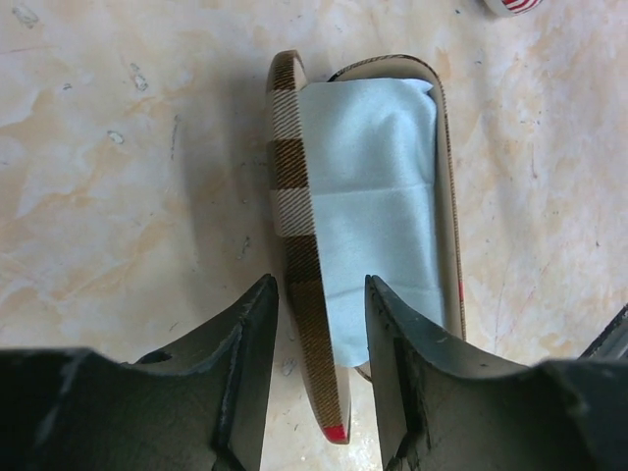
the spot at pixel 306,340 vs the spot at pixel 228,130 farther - The spot at pixel 228,130.
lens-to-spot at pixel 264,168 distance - 179 mm.
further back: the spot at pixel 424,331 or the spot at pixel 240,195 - The spot at pixel 240,195.
